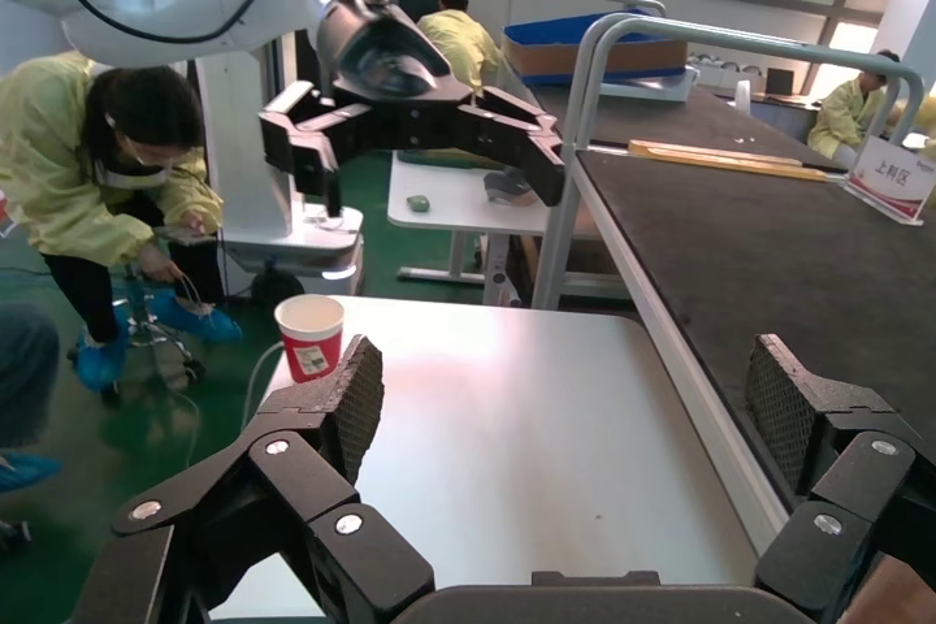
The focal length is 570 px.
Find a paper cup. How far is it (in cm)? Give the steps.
Pixel: (308, 333)
Endpoints: (283, 343), (342, 327)
Apparent size = sqrt((342 - 283)^2 + (343 - 327)^2) = 61 px
Real size ≈ 7.7 cm
Depth = focal length * real size / apparent size = 570 * 7.7 / 61 = 72.0 cm
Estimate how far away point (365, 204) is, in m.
3.616
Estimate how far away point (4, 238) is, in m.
2.569
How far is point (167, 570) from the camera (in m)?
0.076
